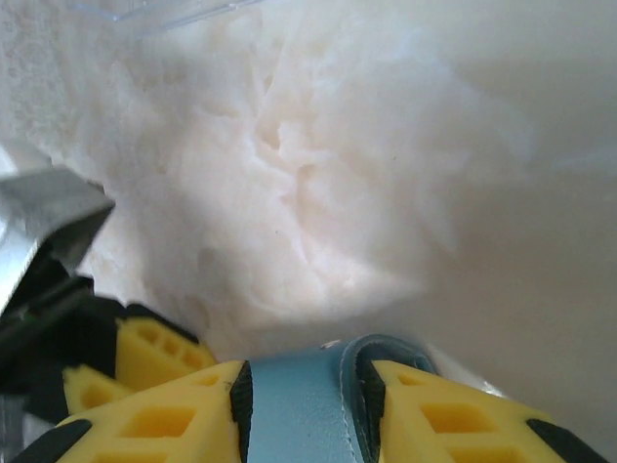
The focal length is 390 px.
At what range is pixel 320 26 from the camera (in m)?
0.11

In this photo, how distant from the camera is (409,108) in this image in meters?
0.10

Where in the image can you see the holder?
(297,406)

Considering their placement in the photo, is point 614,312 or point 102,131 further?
point 102,131

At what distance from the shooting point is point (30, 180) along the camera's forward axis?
121 millimetres

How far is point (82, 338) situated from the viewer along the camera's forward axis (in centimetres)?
16.6

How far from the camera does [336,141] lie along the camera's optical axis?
0.380ft

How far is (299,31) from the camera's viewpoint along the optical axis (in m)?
0.12

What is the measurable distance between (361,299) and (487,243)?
4.2cm

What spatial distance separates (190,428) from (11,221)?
0.317ft

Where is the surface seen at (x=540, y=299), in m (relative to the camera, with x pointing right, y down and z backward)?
(0.050, 0.015, -0.083)

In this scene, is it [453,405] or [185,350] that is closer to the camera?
[453,405]

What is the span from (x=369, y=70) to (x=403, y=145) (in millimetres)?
23

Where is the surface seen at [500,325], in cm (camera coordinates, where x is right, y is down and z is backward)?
(4.5, 2.2, -9.0)

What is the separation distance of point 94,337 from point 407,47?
165mm

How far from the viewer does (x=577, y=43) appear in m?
0.07

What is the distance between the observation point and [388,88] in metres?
0.10

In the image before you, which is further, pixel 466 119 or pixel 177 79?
pixel 177 79
